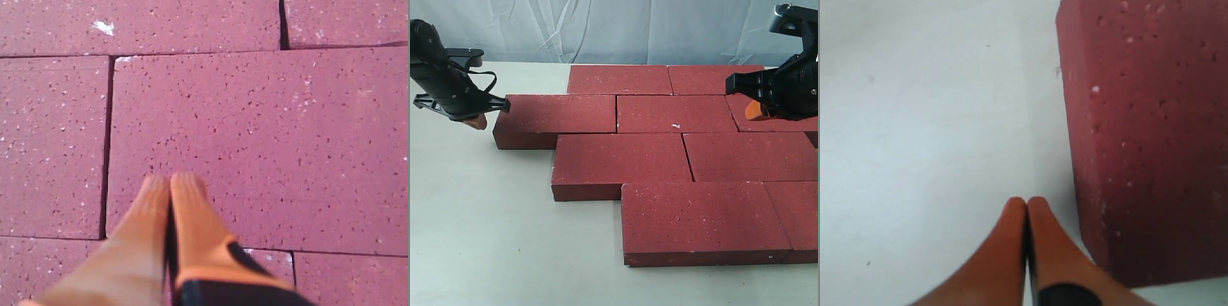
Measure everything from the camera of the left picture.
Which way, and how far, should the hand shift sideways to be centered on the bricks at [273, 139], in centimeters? 6.2 cm right
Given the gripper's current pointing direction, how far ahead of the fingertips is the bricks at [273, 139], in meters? about 0.117 m
